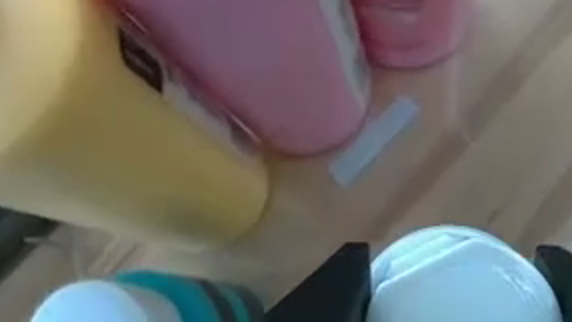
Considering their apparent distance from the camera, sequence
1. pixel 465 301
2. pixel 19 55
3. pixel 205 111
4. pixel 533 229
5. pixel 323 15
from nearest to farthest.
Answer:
pixel 465 301, pixel 19 55, pixel 323 15, pixel 205 111, pixel 533 229

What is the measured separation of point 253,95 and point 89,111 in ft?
0.198

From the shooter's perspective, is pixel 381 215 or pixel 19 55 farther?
pixel 381 215

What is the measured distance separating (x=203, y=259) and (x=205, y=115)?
0.086 m

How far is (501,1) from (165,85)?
0.493 feet

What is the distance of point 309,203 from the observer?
0.789 feet

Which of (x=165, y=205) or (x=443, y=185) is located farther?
(x=443, y=185)

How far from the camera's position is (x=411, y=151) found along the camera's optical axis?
23.6cm

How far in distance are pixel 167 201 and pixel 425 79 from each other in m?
0.113

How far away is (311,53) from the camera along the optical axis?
0.529 ft

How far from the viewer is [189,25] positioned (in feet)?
0.426

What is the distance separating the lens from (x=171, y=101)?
151 mm

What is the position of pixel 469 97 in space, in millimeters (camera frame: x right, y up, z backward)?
(68, 24, -236)

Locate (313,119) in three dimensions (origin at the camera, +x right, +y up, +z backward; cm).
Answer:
(0.9, 1.3, -20.5)

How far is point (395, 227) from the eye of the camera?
231mm

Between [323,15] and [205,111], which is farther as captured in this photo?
[205,111]

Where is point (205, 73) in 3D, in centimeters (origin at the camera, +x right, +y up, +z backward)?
(-1.8, 2.1, -15.9)

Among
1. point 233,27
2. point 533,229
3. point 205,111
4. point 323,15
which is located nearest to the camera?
point 233,27

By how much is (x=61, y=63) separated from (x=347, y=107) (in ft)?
0.363

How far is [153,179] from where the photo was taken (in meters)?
0.160

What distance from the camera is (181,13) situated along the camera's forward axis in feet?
0.407

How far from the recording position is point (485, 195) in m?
0.226

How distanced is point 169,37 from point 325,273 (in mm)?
68
